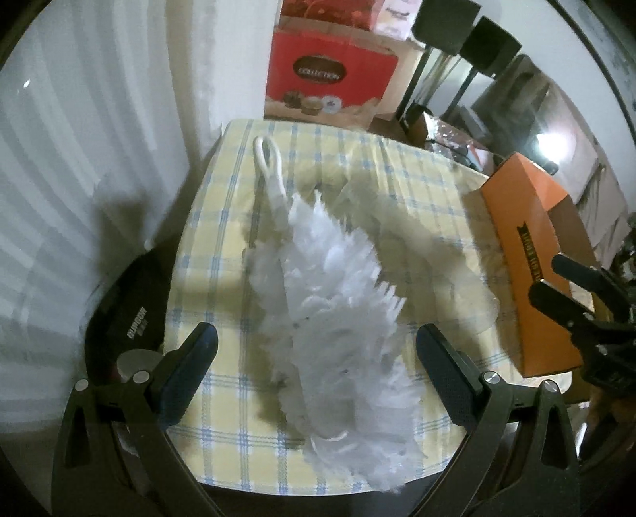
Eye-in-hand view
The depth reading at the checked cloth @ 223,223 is 21.1 cm.
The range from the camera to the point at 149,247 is 36.0 cm.
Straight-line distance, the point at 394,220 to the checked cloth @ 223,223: 17.2 cm.
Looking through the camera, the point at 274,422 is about 15.2 cm away.
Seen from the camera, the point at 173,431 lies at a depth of 13.1 cm.
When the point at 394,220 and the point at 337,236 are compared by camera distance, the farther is the point at 394,220.
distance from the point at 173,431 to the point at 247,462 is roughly 6.2 cm
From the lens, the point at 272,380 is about 16.6 cm away.
